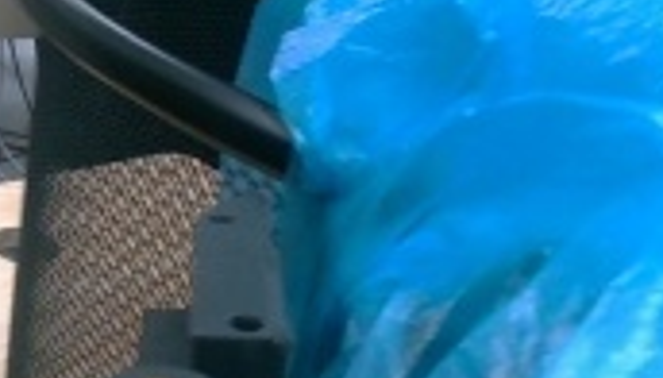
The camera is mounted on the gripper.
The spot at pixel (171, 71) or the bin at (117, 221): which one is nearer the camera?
the spot at pixel (171, 71)
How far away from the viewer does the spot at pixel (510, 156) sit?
89 mm
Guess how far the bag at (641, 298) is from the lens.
80 mm
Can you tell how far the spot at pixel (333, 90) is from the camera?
97 mm
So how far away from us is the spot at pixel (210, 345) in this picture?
73 mm
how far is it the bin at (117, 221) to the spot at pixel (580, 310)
97 mm
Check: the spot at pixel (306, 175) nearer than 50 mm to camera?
no
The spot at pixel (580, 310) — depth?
80 mm
